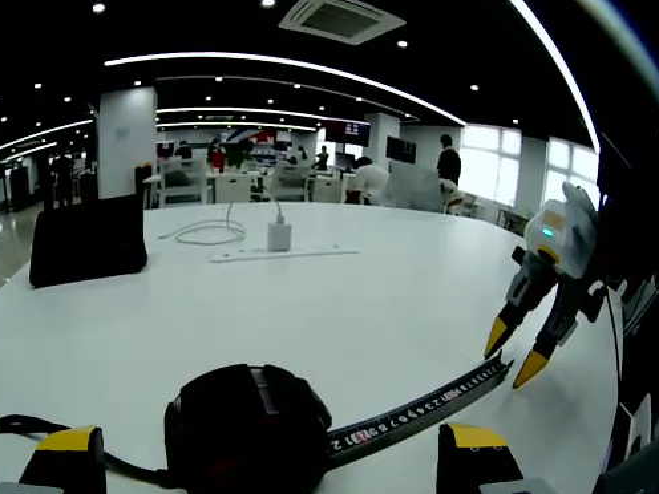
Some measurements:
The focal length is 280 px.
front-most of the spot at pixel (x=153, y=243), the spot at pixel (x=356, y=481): The spot at pixel (x=356, y=481).
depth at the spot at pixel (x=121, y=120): 4.010 m.
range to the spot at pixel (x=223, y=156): 3.736 m.
